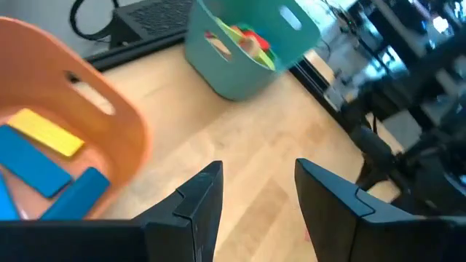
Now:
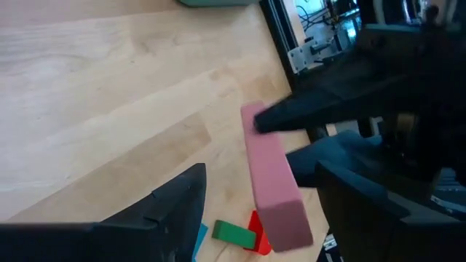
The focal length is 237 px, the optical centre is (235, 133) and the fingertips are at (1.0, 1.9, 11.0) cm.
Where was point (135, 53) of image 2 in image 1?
[217, 152]
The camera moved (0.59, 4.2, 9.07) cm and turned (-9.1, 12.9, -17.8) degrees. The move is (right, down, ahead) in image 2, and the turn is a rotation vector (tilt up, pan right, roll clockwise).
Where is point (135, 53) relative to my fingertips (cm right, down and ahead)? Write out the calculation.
Match in image 1: (217, 152)
Lens distortion: small
Corrected for the turn = (217, 152) rotated by (9.1, -12.9, 17.8) degrees = (163, 99)
Disparity in y = 99 - 53 = 46 px
Pixels from centre = 99 - 133 = -34 px
Depth = (focal length * move down - pixels from centre * move ahead) / disparity = (237 * 4.2 - (-34) * 9.07) / 46 = (995.4 - (-308.38)) / 46 = 1303.78 / 46 = 28.3 cm
Right of the camera ≈ -12.1 cm
Down from the camera ≈ -9.6 cm
Offset = (right, down, depth) - fingertips = (-12.1, -9.6, 28.3) - (1.0, 1.9, 11.0) = (-13.1, -11.5, 17.3) cm
Between the fingers? no
